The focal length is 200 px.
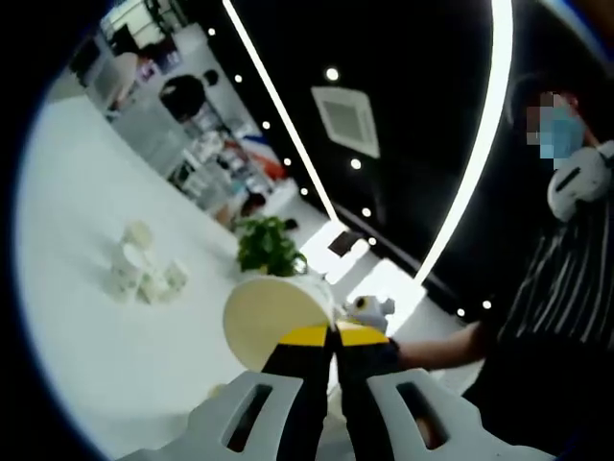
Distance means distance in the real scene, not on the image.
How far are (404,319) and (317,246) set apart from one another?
3.078 m

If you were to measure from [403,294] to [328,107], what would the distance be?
4.632 m

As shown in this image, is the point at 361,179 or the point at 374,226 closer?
the point at 361,179

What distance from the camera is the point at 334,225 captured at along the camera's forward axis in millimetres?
5895

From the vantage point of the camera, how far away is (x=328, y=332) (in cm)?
10.1

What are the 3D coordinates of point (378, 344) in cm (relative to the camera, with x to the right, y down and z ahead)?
(2.3, 5.1, 8.5)

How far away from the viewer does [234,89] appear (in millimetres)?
3549

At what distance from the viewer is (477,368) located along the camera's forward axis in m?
3.026

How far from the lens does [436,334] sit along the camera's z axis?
439.3 cm

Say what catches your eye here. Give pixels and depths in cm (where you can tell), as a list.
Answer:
- white table (85, 327)
- paper cup (272, 316): 10.7 cm
- green potted plant (269, 246): 74.3 cm

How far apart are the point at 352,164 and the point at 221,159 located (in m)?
3.115

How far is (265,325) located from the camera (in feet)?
0.353

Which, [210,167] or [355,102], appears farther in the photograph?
[210,167]

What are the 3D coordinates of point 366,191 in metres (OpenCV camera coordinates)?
(0.734, -0.867, 3.867)

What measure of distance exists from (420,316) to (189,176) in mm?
5690

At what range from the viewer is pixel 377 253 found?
18.178ft

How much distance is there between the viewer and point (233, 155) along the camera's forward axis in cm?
441.8
